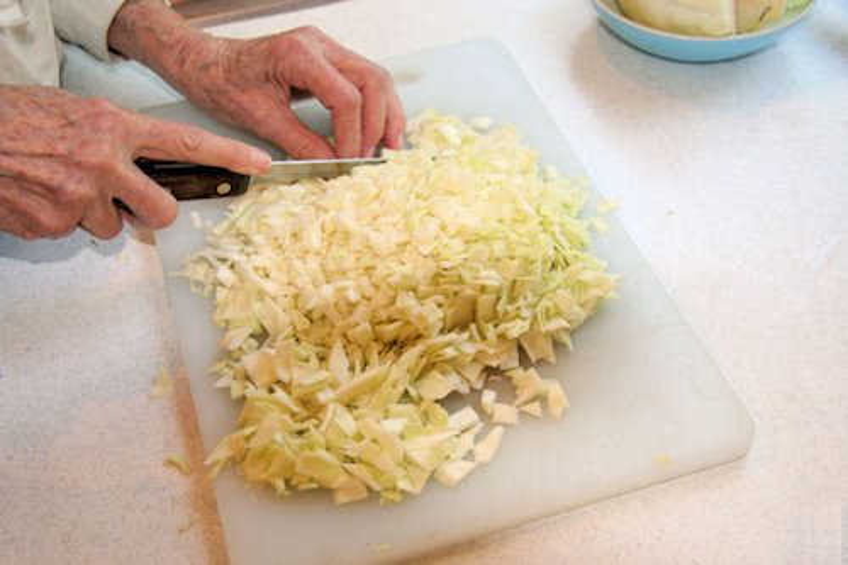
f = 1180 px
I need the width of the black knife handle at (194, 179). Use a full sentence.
Edge to edge, the black knife handle at (194, 179) spans 2.5 centimetres.
